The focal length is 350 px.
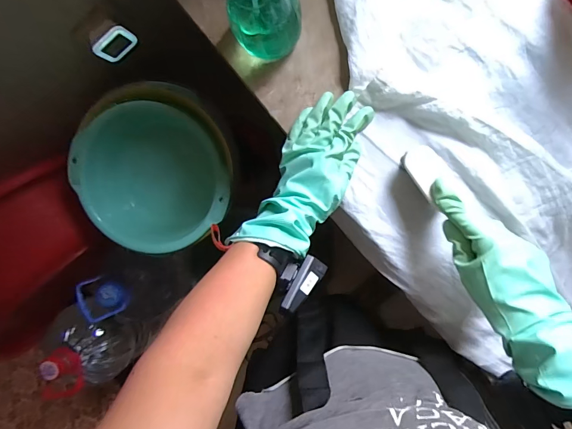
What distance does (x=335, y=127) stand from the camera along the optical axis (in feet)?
1.472

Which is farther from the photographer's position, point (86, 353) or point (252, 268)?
point (86, 353)

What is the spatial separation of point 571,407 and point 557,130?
0.321 m

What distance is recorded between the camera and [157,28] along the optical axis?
2.256 ft

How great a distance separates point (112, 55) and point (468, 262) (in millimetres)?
671

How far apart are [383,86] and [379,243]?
0.666 feet

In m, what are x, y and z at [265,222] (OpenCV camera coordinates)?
(-0.022, 0.009, 0.396)

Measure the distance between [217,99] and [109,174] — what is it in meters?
0.277

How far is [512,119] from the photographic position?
0.428 meters

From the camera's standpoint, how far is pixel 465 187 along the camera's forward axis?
448mm

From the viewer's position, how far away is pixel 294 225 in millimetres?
385

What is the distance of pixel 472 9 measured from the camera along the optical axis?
410 mm

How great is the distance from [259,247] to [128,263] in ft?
2.650

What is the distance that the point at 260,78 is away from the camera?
479 mm

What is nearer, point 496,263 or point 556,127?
point 496,263

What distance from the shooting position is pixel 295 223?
38.5 cm

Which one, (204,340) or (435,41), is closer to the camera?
(204,340)

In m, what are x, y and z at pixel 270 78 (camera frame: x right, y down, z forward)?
(-0.020, -0.182, 0.477)

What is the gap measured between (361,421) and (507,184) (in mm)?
337

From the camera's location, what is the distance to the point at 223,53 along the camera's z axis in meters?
0.482

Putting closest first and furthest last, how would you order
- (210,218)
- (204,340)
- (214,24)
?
1. (204,340)
2. (214,24)
3. (210,218)

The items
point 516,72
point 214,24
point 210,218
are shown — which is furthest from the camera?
point 210,218

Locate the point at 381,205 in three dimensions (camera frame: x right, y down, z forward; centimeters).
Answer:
(12.9, -1.2, 46.7)
